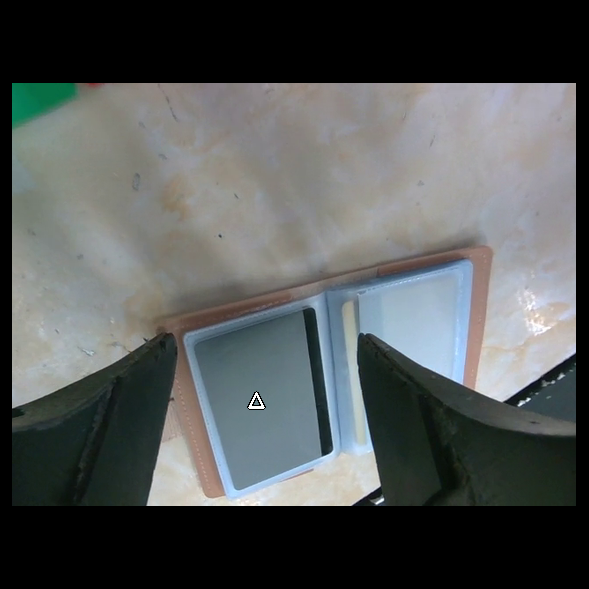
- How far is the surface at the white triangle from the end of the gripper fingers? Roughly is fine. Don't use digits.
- four centimetres
